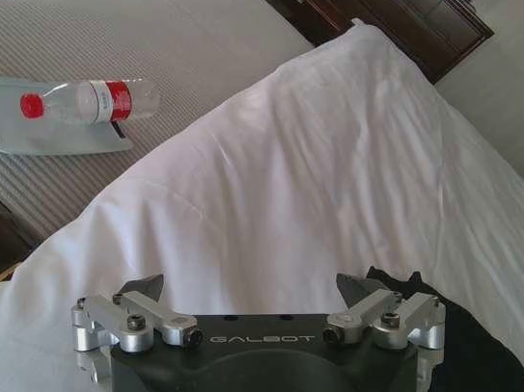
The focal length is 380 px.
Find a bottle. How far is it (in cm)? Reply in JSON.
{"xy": [81, 102], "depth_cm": 54.6}
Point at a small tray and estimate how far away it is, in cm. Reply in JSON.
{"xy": [13, 134], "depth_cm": 49.3}
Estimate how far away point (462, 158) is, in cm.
105.3
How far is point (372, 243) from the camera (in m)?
0.512
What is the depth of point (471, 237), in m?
0.736
